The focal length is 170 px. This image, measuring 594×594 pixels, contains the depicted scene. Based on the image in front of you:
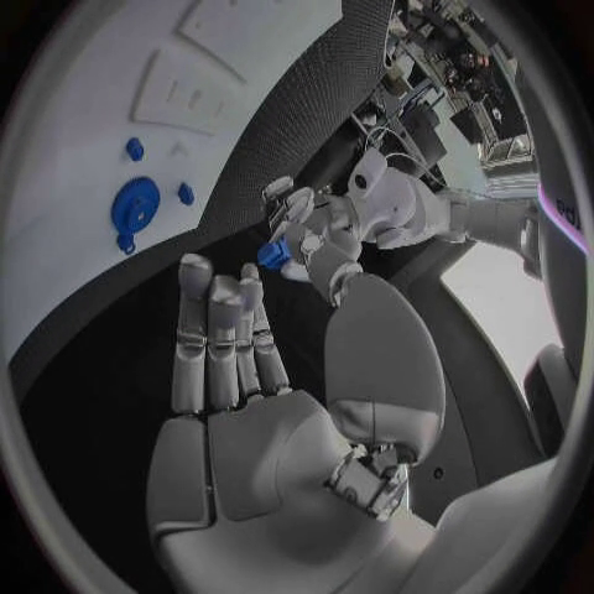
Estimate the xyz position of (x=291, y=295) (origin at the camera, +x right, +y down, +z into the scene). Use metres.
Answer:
(-0.003, -0.011, 1.362)

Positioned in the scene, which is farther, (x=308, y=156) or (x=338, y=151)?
(x=338, y=151)

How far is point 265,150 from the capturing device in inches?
11.38

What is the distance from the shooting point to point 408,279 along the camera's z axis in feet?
7.21

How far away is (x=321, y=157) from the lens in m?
1.05

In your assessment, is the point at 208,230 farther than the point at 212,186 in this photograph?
Yes

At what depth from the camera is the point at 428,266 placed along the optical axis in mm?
1969

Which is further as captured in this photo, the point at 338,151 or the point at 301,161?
the point at 338,151

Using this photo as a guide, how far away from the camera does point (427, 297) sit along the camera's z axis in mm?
1745

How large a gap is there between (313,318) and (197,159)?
138.7cm

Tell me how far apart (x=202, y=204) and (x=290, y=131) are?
8.96 inches

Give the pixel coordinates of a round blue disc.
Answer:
(133, 208)

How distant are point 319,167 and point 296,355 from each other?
109.8 cm

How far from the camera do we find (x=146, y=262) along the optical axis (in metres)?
0.22

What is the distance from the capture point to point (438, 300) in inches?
62.18

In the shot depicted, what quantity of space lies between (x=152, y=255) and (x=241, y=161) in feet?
0.69

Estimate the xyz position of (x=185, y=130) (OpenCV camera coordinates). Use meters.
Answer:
(-0.114, -0.142, 0.120)

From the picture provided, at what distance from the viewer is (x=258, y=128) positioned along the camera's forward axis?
21.8 cm
